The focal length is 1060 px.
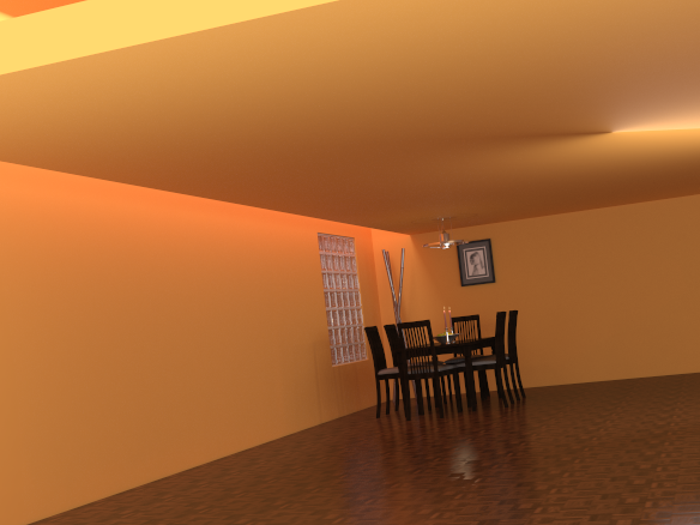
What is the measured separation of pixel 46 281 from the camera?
5712mm

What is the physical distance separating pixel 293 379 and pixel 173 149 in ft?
13.5

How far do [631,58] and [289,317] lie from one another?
16.9ft

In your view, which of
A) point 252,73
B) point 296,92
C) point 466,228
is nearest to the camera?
point 252,73

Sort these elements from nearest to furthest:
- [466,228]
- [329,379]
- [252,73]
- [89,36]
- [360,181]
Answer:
1. [89,36]
2. [252,73]
3. [360,181]
4. [329,379]
5. [466,228]

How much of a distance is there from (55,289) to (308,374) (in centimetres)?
367

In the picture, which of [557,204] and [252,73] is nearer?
[252,73]

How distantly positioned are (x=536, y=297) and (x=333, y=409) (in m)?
2.56

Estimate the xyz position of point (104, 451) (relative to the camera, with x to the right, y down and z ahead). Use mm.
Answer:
(-1397, 1076, 6017)

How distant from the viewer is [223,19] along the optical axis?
3.16 meters

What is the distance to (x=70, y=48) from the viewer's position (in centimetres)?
332

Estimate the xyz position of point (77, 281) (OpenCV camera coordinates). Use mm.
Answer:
(-1537, 106, 5993)

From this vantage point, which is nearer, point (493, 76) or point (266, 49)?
point (266, 49)

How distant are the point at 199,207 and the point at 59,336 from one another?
2047 millimetres

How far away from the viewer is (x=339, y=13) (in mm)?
3171

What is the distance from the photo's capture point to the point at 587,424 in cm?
687

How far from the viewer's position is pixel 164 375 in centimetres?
678

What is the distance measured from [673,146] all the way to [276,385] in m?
3.55

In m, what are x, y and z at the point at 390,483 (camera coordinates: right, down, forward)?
(0.20, 1.11, 5.27)

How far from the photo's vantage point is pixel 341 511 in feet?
15.2

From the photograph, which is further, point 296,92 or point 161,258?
point 161,258

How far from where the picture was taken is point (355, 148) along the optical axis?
5508mm

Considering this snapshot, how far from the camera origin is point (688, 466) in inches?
187
